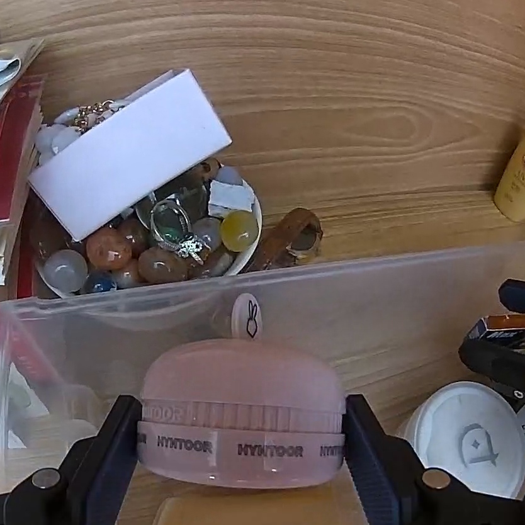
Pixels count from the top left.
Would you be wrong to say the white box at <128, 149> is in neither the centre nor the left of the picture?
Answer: yes
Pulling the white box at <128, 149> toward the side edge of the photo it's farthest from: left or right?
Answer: right
